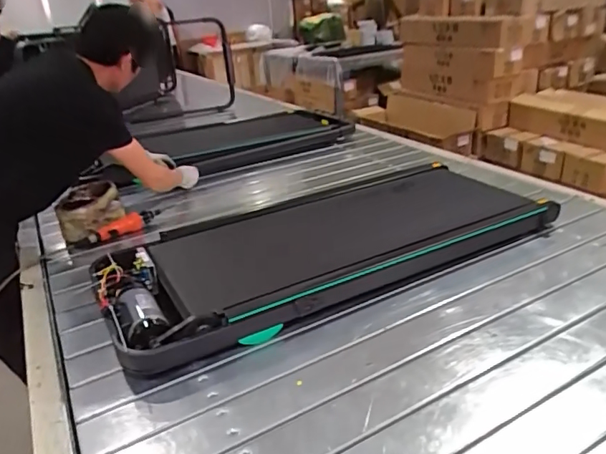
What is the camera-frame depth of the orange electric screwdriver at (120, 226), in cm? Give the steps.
Edges: (89, 239), (161, 211)
True size parallel to the image plane ≈ 23.3 cm
Size in pixels = √((161 - 89)² + (239 - 211)²) = 77 px
Focal length ≈ 500 px
Depth = focal length · true size / size in pixels = 500 · 23.3 / 77 = 151.3 cm
